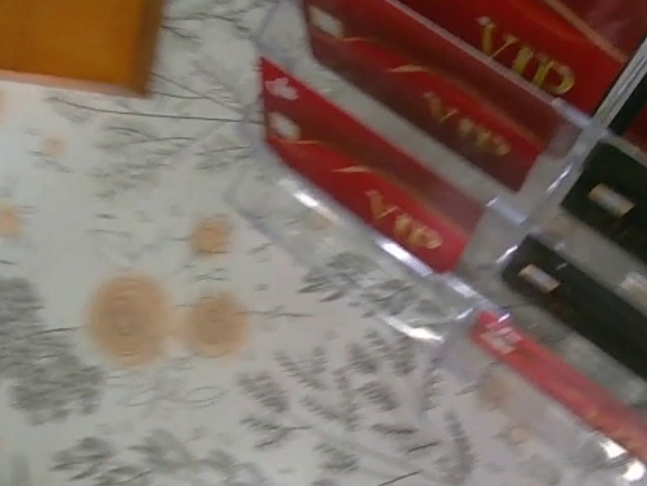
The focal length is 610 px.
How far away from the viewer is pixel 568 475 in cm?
22.3

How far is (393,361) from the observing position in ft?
0.80

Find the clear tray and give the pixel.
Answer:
(393, 318)

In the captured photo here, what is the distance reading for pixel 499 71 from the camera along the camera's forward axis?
0.15m

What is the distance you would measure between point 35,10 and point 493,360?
0.25 m

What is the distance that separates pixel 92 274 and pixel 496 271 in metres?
0.18

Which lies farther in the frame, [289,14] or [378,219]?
[289,14]

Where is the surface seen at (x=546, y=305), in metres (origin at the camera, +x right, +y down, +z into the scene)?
(0.076, 0.021, 0.202)

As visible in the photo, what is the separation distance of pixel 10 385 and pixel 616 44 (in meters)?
0.28

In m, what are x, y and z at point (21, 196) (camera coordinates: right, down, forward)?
(-0.141, -0.021, 0.298)

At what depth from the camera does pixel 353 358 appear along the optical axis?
0.817 feet

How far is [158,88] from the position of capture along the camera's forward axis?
0.930 ft

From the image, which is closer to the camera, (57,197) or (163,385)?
(163,385)

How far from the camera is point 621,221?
16.7 cm

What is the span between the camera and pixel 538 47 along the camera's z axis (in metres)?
0.16

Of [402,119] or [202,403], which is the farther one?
[202,403]

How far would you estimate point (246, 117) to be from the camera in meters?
0.27

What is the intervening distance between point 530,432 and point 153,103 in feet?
0.70
